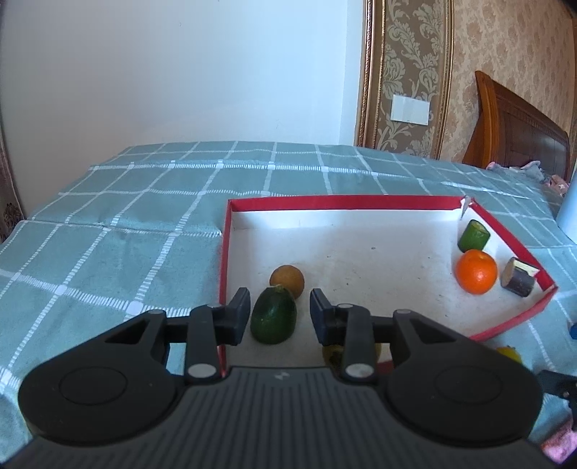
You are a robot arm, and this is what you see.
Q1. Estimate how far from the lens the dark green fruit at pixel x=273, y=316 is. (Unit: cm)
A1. 15.5

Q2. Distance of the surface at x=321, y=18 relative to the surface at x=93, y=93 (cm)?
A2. 73.5

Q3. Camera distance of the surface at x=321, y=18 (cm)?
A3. 63.8

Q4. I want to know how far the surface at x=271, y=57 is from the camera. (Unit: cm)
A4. 68.1

